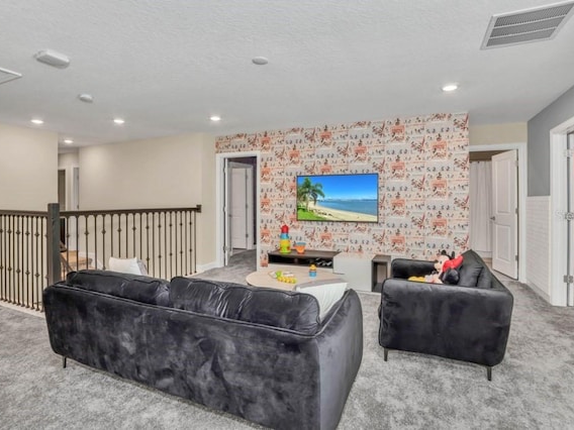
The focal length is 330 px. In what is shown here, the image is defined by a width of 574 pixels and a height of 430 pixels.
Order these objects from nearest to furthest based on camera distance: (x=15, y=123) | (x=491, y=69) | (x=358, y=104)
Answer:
(x=491, y=69) → (x=358, y=104) → (x=15, y=123)

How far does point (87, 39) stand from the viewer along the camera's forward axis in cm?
239

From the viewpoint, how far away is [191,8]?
6.60 ft

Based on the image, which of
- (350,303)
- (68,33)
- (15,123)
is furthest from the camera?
(15,123)

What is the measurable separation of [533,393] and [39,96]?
5175mm

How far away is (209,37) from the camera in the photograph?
7.76 ft

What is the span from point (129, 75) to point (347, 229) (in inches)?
135

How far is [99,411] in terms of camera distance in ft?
6.26

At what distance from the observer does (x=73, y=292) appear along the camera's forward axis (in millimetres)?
2163

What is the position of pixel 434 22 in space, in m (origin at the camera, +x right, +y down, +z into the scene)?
(0.97, -1.27, 2.15)

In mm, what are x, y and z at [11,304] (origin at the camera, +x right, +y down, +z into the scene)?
(-3130, 1018, 3799)

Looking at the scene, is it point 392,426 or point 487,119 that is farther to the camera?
point 487,119

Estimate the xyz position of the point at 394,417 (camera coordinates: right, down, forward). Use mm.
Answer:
(601, 1130, 1827)

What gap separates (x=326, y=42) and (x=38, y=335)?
11.2ft

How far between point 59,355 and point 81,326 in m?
0.71

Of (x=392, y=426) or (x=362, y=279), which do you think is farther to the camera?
(x=362, y=279)

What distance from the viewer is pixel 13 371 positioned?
2.33m

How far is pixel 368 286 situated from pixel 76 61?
12.9 ft

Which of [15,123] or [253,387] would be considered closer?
[253,387]

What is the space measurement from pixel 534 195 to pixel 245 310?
460 centimetres

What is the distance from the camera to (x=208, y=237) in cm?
585

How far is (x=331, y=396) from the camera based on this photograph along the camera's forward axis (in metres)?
1.51

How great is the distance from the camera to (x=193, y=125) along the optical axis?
201 inches
